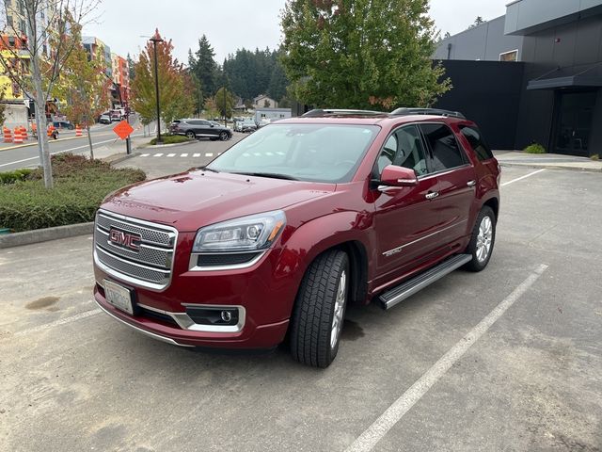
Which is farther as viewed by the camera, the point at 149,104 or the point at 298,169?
the point at 149,104

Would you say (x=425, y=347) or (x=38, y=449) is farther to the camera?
(x=425, y=347)

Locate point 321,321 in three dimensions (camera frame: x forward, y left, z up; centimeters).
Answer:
(317, -13, -63)

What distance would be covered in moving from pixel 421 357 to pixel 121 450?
2174 mm

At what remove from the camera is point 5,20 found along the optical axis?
1002 centimetres

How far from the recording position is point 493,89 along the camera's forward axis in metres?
24.2

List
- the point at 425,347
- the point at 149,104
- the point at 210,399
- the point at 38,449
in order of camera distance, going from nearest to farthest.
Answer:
the point at 38,449
the point at 210,399
the point at 425,347
the point at 149,104

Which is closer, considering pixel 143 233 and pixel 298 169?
pixel 143 233

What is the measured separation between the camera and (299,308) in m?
3.16

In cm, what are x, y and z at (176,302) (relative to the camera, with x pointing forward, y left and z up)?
(295, 76, -47)

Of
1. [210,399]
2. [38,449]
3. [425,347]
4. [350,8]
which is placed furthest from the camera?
[350,8]

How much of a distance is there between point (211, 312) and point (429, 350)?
1.81 m

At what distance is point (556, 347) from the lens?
12.8 ft

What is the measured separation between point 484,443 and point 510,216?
7.25 metres

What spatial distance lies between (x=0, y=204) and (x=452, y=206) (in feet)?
20.2

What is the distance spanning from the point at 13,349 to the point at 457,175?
4.23 m

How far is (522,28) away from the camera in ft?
72.8

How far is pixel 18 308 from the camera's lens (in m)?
4.45

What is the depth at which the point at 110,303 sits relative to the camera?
3.40 m

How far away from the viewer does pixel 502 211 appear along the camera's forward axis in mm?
9594

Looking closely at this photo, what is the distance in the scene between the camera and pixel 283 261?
9.71 feet

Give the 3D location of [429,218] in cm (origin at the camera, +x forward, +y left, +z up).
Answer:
(441, -117, 6)

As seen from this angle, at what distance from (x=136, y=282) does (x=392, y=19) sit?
1537 cm
